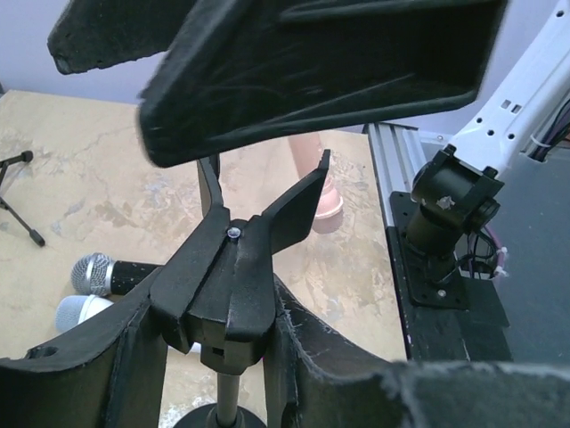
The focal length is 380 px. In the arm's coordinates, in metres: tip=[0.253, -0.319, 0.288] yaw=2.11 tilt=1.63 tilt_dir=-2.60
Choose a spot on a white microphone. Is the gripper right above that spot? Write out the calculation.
White microphone: pixel (78, 308)
Going straight down, the gripper lands at: (217, 280)
Offset right in the picture: about -0.148 m
Offset up in the picture: about 0.121 m (measured in the arm's xy plane; from this camera angle, the point appears below the landing spot)
Picture right, in the arm's axes = (cos(yaw), sin(yaw)) = (cos(2.11), sin(2.11)) = (-0.513, 0.858)
Picture up, in the arm's axes = (-sin(yaw), cos(yaw)) = (-0.858, -0.513)
Move = offset right * picture right + offset up * picture up = -0.148 * (-0.513, 0.858) + 0.121 * (-0.858, -0.513) = (-0.028, -0.189) m
New position = tip + move = (0.253, -0.319) + (-0.028, -0.189) = (0.225, -0.508) m
Length of the move = sqrt((-0.028)^2 + (-0.189)^2) = 0.191 m
Lined up (within 0.02 m)? 0.191 >= 0.02, so no
